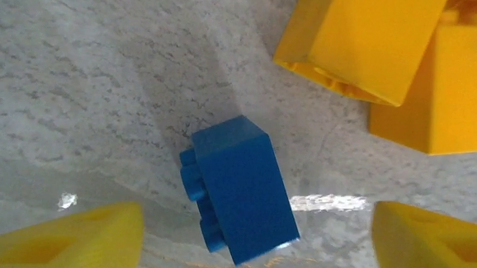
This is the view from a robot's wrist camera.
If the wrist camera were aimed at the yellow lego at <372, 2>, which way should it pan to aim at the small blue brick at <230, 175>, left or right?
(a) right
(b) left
b
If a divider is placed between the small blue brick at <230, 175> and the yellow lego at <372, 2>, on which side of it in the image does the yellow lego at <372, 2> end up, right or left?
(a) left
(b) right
b
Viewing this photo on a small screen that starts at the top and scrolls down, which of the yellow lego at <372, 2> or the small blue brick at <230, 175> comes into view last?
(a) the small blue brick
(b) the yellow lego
a
